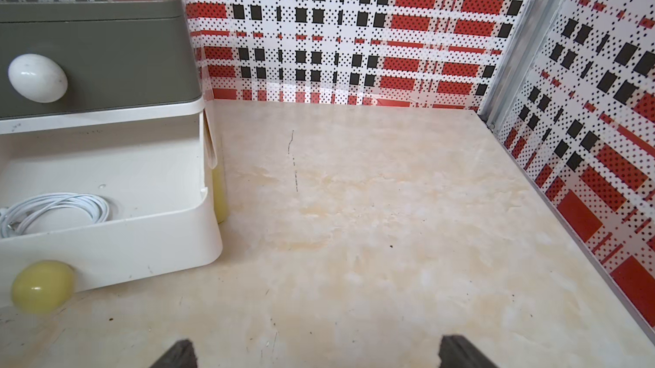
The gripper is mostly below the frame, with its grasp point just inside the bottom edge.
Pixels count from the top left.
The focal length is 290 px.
<question>How far ahead of the fingertips is the white coil, measured along the gripper's pointing direction?</question>
<answer>13.2 centimetres</answer>
<question>distance left right from fingers to the white coil?</question>
<answer>Left: 23.4 centimetres</answer>
